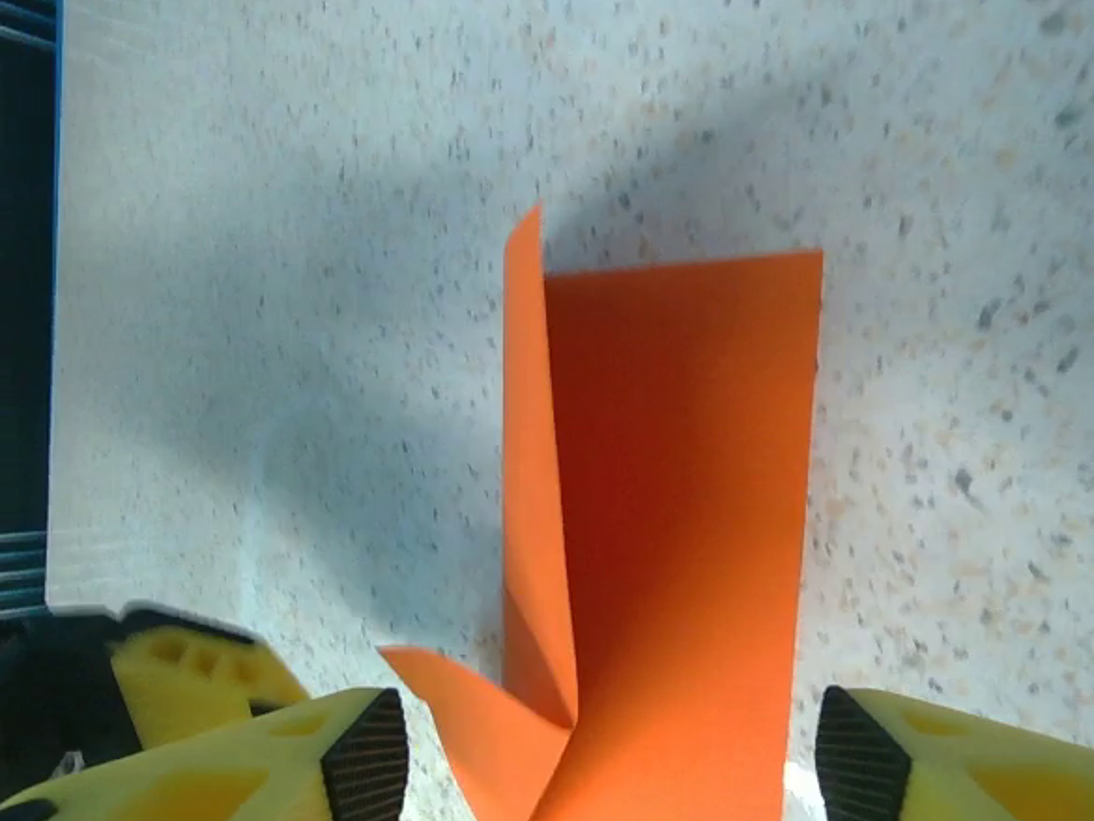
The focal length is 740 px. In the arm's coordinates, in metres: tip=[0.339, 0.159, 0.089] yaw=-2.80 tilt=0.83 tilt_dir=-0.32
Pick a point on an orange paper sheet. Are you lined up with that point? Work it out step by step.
Orange paper sheet: at (621, 763)
Spot straight below the gripper: (866, 614)
Gap right in the picture ≈ -0.068 m
Gap up in the picture ≈ -0.049 m
Picture right, in the arm's axes = (cos(yaw), sin(yaw)) = (cos(-2.80), sin(-2.80)) = (-0.942, -0.335)
Picture up, in the arm's axes = (-sin(yaw), cos(yaw)) = (0.335, -0.942)
Move = gap right * picture right + gap up * picture up = -0.068 * (-0.942, -0.335) + (-0.049) * (0.335, -0.942) = (0.048, 0.069) m
New position = tip + move = (0.339, 0.159) + (0.048, 0.069) = (0.387, 0.228) m
Length of the move = sqrt(0.048^2 + 0.069^2) = 0.084 m
Lined up (within 0.02 m)? 0.084 >= 0.02, so no
